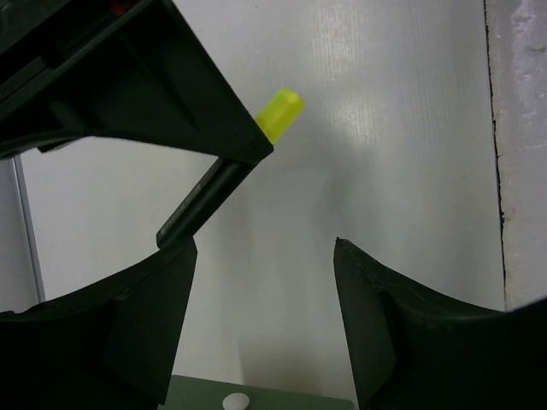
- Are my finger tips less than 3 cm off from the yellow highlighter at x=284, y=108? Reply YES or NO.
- NO
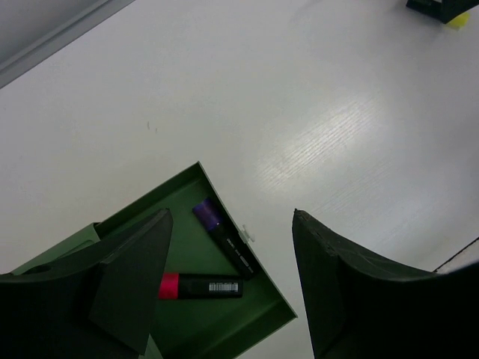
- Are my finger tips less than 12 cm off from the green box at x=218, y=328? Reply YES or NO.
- NO
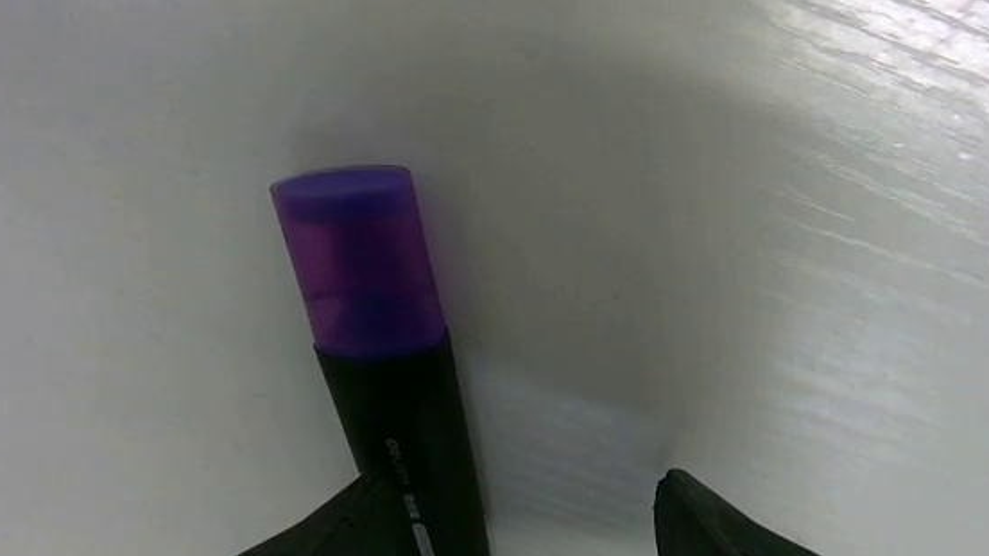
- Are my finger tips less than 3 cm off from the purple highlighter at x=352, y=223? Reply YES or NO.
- NO
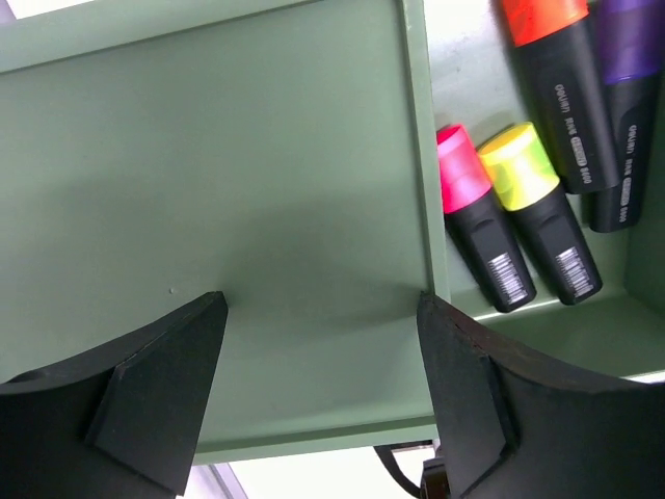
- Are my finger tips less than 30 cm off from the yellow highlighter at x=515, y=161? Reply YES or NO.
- YES
